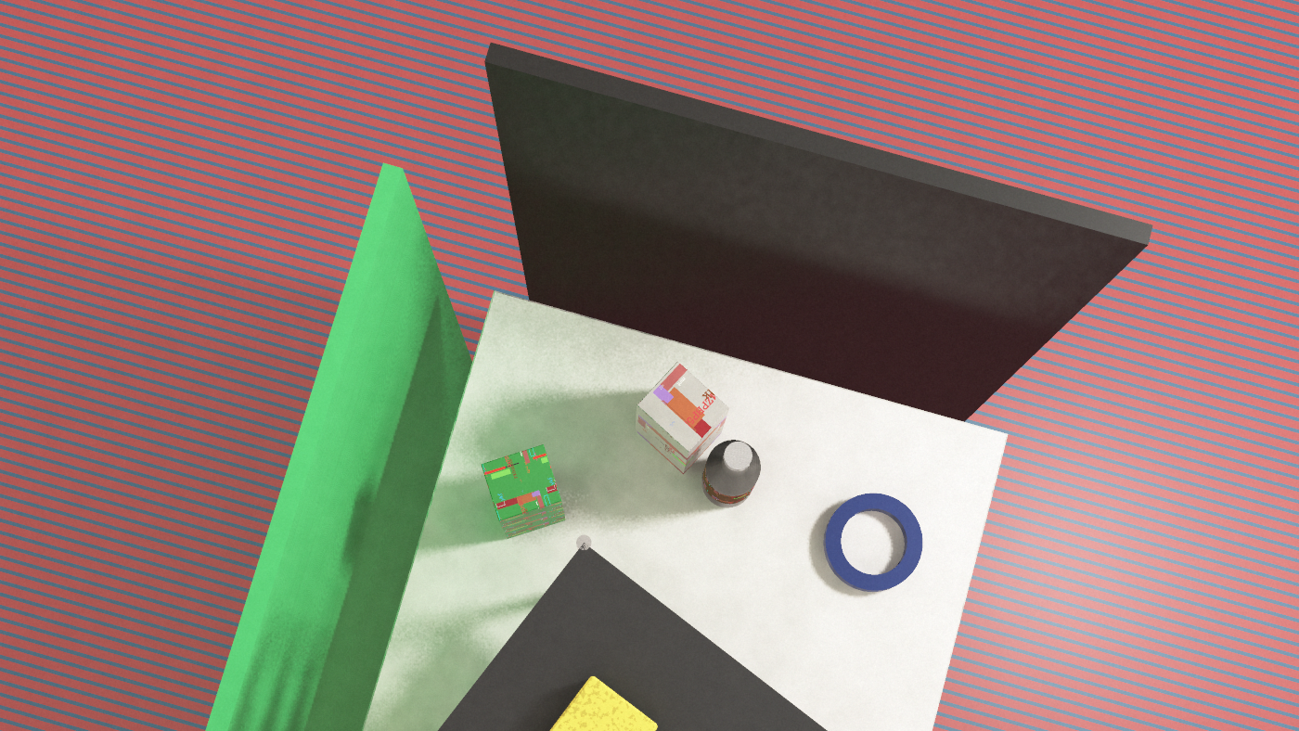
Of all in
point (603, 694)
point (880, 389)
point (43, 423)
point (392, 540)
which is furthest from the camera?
point (43, 423)

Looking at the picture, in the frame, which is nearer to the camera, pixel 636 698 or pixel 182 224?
pixel 636 698

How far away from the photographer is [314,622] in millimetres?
2446

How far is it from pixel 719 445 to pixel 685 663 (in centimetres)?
48.9

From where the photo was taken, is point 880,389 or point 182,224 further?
point 182,224

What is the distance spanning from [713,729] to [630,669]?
91mm

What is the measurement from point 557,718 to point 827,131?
174.0 centimetres

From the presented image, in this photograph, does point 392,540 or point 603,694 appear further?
point 392,540

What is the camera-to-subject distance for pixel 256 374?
3461 mm

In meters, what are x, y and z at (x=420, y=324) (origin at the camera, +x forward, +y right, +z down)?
(2.624, -0.269, -0.049)

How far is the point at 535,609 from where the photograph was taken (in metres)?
2.003

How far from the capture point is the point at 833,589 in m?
2.569

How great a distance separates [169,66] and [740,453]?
1.569 metres

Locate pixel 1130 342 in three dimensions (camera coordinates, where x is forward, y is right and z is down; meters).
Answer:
(3.491, 0.753, -0.036)

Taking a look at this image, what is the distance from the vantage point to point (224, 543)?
3415mm

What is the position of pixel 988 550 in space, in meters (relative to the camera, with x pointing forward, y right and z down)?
(3.430, 0.522, 0.285)

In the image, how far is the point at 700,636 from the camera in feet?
6.564

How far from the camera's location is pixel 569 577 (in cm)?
200.8

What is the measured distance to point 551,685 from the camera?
1.991 m

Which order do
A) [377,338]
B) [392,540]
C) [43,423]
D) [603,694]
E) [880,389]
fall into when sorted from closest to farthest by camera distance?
[603,694] < [377,338] < [392,540] < [880,389] < [43,423]

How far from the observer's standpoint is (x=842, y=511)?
256.1cm

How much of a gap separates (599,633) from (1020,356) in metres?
0.874

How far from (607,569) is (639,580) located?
0.562m
